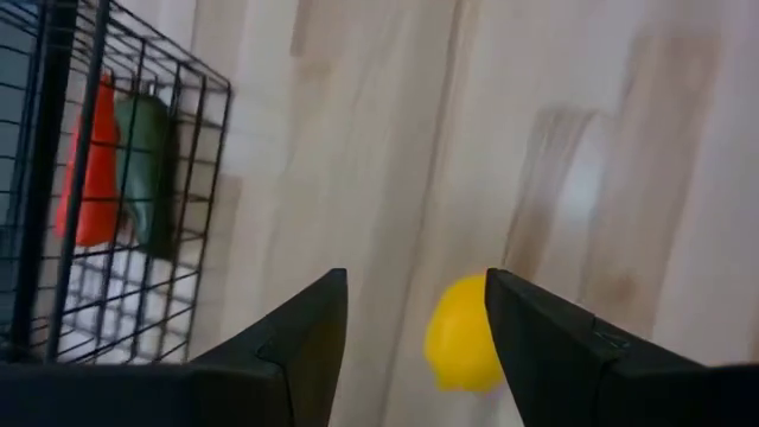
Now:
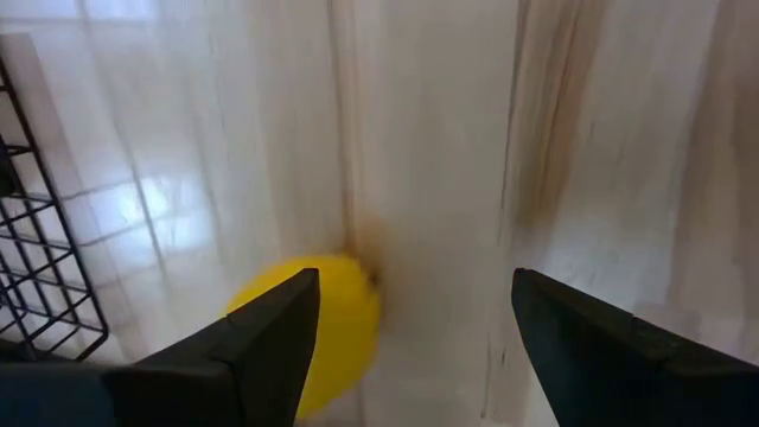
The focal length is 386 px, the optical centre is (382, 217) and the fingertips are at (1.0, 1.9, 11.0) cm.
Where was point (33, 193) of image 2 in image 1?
[185, 262]
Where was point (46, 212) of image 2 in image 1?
[186, 276]
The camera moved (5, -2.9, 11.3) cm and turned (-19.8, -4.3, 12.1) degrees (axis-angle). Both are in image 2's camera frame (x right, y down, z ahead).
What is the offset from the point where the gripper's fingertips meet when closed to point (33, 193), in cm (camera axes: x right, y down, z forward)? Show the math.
In image 1: (185, 262)
Lens distortion: small
Without the rotation = (185, 262) rotated by (19.8, 4.3, -12.1) degrees = (219, 165)
Disparity in x = 219 - 33 = 186 px
Pixels from centre = 219 - 382 = -163 px
Depth = (focal length · move right - pixels from centre · move ahead) / disparity = (386 · 5 - (-163) · 11.3) / 186 = (1930 - (-1841.9)) / 186 = 3771.9 / 186 = 20.3 cm
Right of the camera ≈ -18.7 cm
Down from the camera ≈ -1.2 cm
Offset = (right, down, depth) - fingertips = (-18.7, -1.2, 20.3) - (1.0, 1.9, 11.0) = (-19.7, -3.1, 9.3) cm
Between the fingers? no
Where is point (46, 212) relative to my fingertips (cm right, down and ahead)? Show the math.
In image 1: (186, 276)
Lens distortion: small
Without the rotation = (186, 276) rotated by (19.8, 4.3, -12.1) degrees = (225, 178)
Disparity in x = 225 - 46 = 179 px
Pixels from centre = 225 - 382 = -157 px
Depth = (focal length · move right - pixels from centre · move ahead) / disparity = (386 · 5 - (-157) · 11.3) / 179 = (1930 - (-1774.1)) / 179 = 3704.1 / 179 = 20.7 cm
Right of the camera ≈ -18.3 cm
Down from the camera ≈ -0.2 cm
Offset = (right, down, depth) - fingertips = (-18.3, -0.2, 20.7) - (1.0, 1.9, 11.0) = (-19.3, -2.1, 9.7) cm
Between the fingers? no
